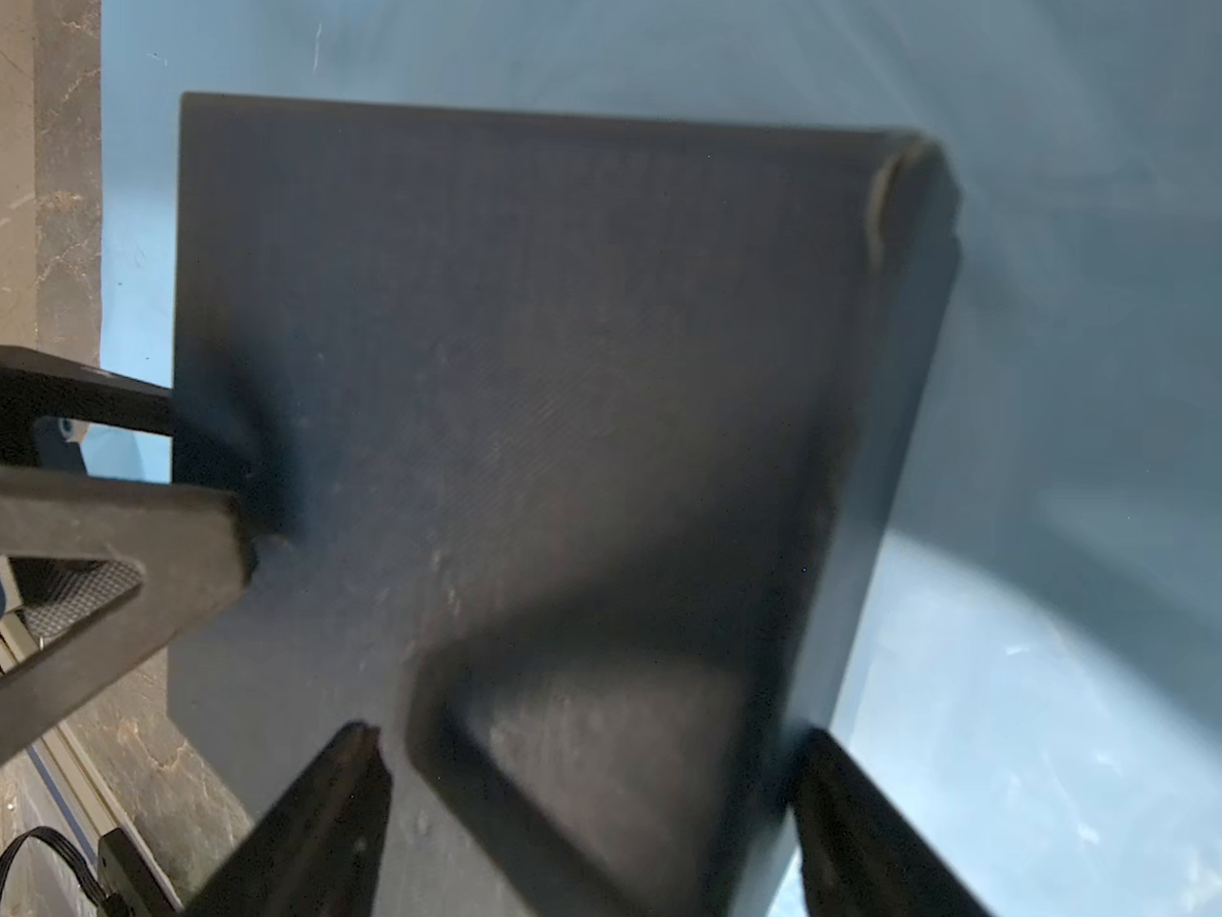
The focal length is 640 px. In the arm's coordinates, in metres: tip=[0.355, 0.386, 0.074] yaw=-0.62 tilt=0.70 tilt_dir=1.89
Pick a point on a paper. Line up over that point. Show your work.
Paper: at (1187, 708)
Going straight down, the gripper lands at: (599, 756)
Offset right in the picture ≈ 0.073 m
Offset up in the picture ≈ 0.003 m
Picture right, in the arm's axes = (cos(yaw), sin(yaw)) = (cos(-0.62), sin(-0.62)) = (0.814, -0.581)
Picture up, in the arm's axes = (-sin(yaw), cos(yaw)) = (0.581, 0.814)
Move = offset right · picture right + offset up · picture up = 0.073 · (0.814, -0.581) + 0.003 · (0.581, 0.814) = (0.061, -0.040) m
New position = tip + move = (0.355, 0.386) + (0.061, -0.040) = (0.416, 0.346) m
Length of the move = √(0.061² + (-0.040)²) = 0.073 m
Lined up before moving (within 0.02 m)? 0.073 ≥ 0.02, so no
